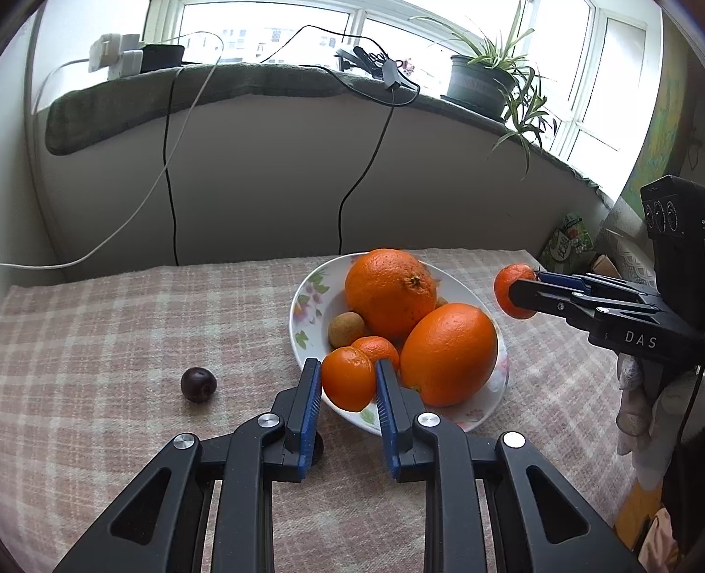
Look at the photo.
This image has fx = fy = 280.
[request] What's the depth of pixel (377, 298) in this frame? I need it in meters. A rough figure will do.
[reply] Around 0.20 m
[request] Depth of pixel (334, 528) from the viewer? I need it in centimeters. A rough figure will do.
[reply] Around 12 cm
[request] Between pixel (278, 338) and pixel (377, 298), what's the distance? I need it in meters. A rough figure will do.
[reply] Around 0.08 m
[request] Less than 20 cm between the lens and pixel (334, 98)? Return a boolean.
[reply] False
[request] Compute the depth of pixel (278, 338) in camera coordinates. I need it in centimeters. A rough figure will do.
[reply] Around 22 cm
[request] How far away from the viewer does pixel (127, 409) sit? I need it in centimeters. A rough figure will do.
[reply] Around 14 cm
